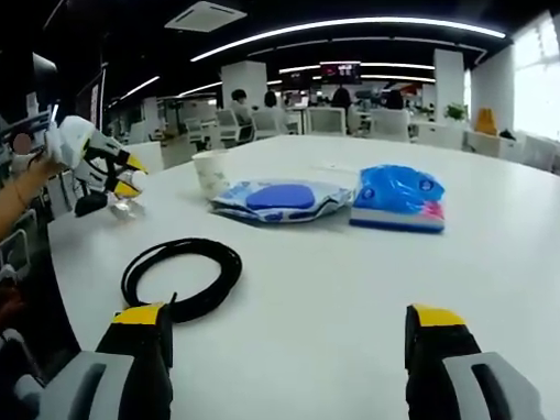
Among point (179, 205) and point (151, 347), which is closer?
point (151, 347)

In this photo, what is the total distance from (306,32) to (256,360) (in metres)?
5.73

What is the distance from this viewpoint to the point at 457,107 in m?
2.68

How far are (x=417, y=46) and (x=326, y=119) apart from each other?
4.17 m

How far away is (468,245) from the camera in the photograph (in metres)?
0.23

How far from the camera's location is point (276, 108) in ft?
10.87

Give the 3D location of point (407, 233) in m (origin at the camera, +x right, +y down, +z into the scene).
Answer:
(0.168, 0.032, 0.273)

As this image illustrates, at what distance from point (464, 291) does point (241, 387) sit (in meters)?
0.22

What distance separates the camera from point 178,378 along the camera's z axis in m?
0.12

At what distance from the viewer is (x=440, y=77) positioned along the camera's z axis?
389.3 centimetres

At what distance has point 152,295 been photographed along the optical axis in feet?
0.66

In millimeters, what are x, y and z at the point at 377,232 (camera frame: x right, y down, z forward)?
(128, 30, 284)

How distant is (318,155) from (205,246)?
21.36 inches

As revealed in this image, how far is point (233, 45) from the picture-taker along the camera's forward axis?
4114 millimetres

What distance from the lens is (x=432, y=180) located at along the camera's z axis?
0.892 feet

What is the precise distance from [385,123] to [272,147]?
90.74 inches

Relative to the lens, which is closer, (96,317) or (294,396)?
(294,396)

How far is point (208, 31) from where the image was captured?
3.49 metres

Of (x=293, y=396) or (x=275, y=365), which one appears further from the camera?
(x=275, y=365)

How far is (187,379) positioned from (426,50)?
21.524ft

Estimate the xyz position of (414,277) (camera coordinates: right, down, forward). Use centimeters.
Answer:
(13.5, 6.9, 20.0)

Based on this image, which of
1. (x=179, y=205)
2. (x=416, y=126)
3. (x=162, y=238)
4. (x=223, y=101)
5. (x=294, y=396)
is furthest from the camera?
(x=223, y=101)

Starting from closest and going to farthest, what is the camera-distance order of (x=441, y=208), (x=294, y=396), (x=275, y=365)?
(x=294, y=396) → (x=275, y=365) → (x=441, y=208)
